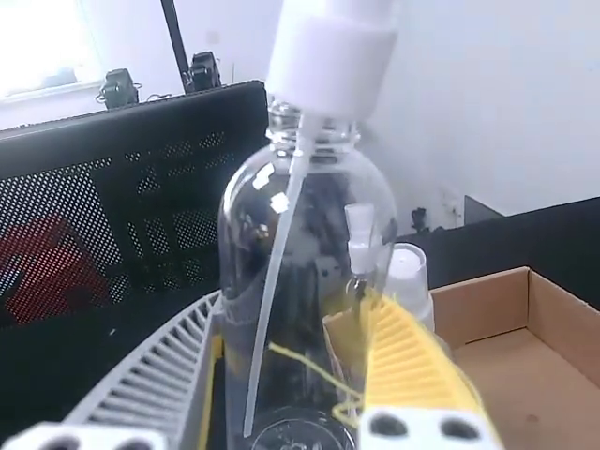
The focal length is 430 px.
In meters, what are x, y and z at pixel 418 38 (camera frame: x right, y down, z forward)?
(0.493, -0.687, 1.623)

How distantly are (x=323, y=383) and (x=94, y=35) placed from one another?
2080 millimetres

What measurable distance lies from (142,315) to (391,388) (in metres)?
0.376

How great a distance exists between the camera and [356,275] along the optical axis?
94mm

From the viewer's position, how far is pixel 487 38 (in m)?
1.231

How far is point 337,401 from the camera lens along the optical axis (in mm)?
105

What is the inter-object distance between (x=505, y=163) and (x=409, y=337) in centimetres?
132.3

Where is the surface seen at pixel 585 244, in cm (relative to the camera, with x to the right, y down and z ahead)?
(29.0, 2.4, 41.8)

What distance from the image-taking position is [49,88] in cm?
189.8

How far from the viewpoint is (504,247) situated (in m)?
0.434

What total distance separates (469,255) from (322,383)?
1.223ft

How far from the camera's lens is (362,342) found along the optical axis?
101 mm

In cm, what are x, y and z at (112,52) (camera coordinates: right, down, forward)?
(-76.0, -72.4, 185.4)

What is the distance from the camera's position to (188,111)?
0.396m

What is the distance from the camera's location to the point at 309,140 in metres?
0.086

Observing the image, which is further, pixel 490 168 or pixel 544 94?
pixel 490 168

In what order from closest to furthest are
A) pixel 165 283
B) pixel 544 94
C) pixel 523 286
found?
pixel 523 286, pixel 165 283, pixel 544 94

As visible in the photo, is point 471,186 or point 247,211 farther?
point 471,186

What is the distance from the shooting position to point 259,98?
0.394 m

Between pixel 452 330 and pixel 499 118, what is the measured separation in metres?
1.124

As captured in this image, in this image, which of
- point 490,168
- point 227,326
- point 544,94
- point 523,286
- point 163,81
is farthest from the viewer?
point 163,81

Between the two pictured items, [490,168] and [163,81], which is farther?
[163,81]

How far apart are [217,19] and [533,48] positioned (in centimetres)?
128.3
